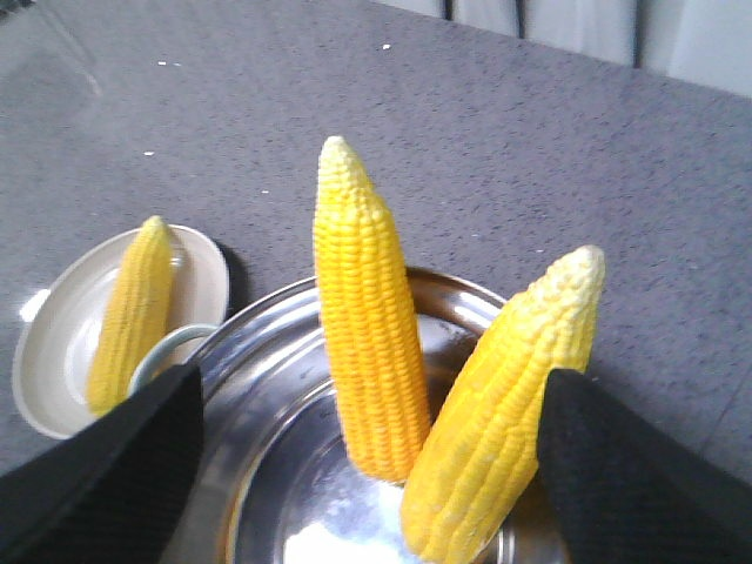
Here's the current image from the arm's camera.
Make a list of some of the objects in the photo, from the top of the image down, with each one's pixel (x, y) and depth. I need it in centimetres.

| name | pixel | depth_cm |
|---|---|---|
| yellow corn cob | [134, 320] | 46.0 |
| yellow corn cob | [369, 321] | 26.1 |
| white plate | [54, 351] | 50.8 |
| yellow corn cob | [478, 456] | 23.6 |
| stainless steel pot | [276, 482] | 32.9 |

